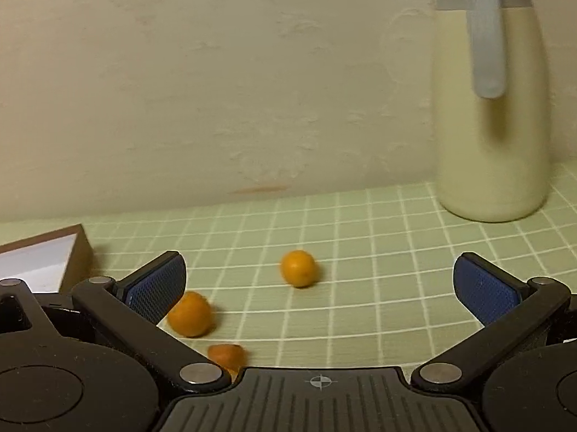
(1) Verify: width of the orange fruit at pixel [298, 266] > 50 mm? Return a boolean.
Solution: False
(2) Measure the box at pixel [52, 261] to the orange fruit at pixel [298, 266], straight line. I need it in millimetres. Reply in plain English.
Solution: About 337 mm apart.
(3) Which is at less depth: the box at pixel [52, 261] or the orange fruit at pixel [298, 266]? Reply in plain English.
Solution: It looks like the orange fruit is nearer.
